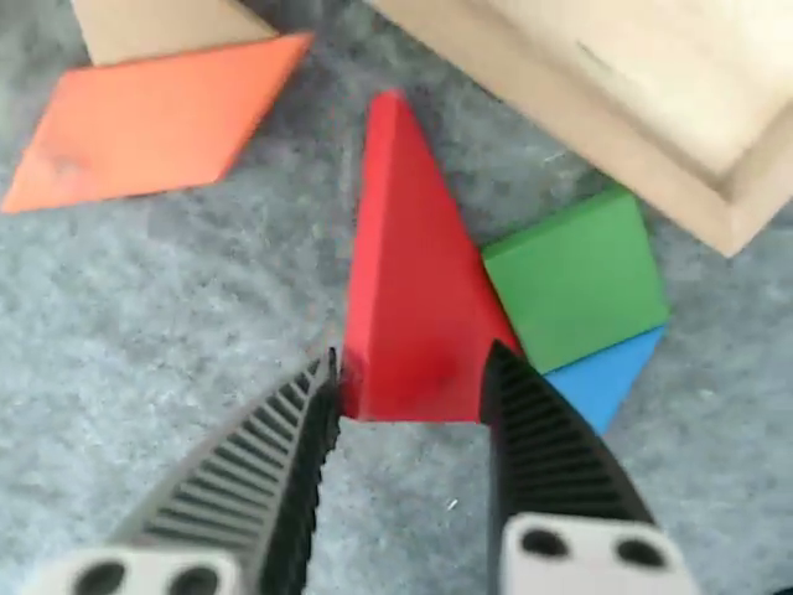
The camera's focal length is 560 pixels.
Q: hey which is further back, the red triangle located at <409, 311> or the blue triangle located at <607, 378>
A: the blue triangle
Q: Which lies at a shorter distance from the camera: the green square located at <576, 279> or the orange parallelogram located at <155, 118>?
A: the orange parallelogram
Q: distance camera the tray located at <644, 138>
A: roughly 12.5 cm
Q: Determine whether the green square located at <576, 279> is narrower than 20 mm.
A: no
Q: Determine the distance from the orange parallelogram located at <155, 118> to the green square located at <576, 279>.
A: roughly 9.9 cm
